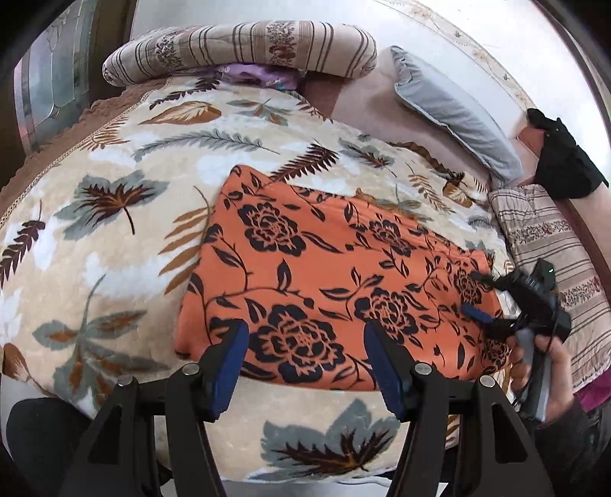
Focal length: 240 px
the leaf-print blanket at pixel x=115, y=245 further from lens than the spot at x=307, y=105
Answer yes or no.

no

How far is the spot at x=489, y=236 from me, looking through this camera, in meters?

0.54 meters

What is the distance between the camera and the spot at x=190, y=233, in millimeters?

234 millimeters

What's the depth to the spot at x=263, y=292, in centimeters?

20 centimeters

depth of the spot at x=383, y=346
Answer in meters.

0.09 meters

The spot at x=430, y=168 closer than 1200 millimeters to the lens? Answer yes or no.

yes

